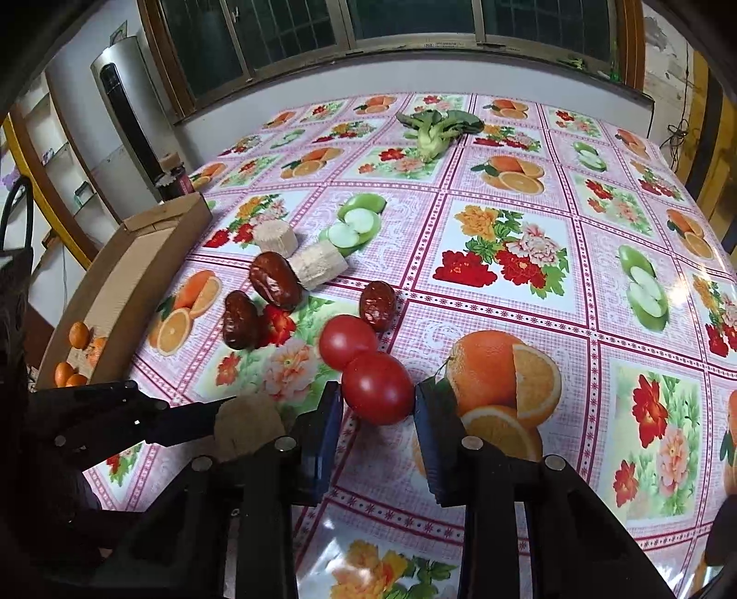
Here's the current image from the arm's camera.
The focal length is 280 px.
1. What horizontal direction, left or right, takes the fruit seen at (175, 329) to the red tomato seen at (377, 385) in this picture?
right
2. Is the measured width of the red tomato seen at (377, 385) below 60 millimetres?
Yep.
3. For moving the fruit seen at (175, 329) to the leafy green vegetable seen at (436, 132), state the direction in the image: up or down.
up
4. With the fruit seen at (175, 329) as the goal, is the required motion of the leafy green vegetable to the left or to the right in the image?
left
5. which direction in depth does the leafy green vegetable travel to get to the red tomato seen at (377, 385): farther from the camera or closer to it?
closer
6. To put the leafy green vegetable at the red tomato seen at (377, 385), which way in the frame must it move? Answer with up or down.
down
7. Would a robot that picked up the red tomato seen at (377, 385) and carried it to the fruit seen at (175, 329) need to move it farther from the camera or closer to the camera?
farther
